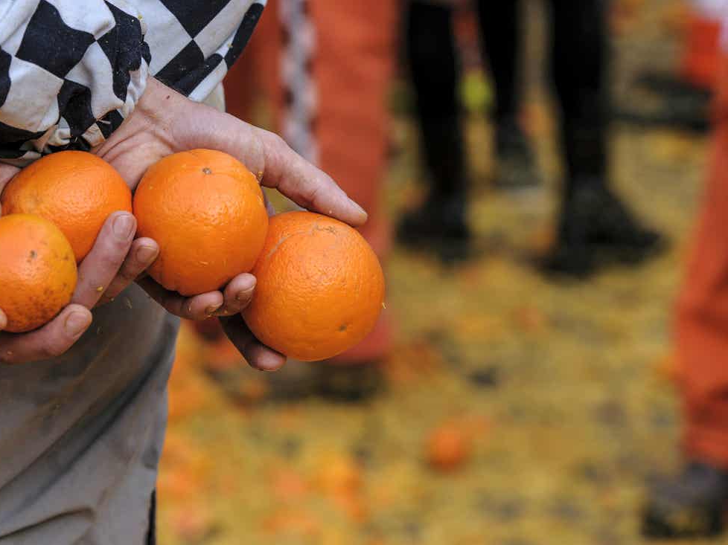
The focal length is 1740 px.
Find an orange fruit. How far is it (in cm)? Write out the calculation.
Pixel: (314, 287)
Edges: (306, 360), (321, 215)
Size in pixels = √((321 - 306)² + (360 - 215)²) = 146 px
Real size ≈ 7.8 cm
Depth = focal length × real size / size in pixels = 1740 × 7.8 / 146 = 93.0 cm
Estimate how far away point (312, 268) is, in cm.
92.4
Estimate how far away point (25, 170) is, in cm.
90.9
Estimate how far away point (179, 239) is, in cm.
90.1
